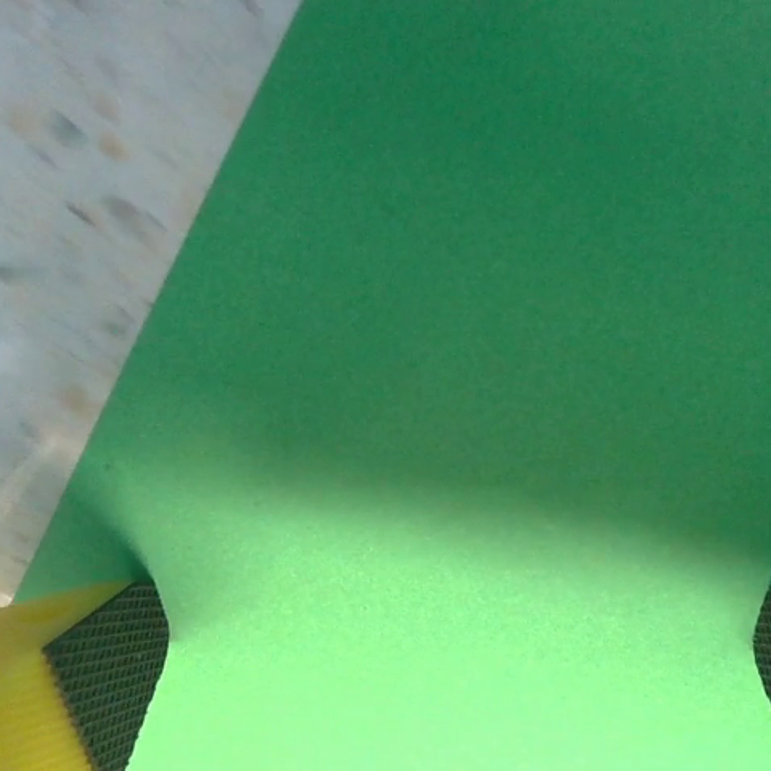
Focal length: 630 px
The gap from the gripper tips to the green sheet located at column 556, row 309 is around 4.9 cm.
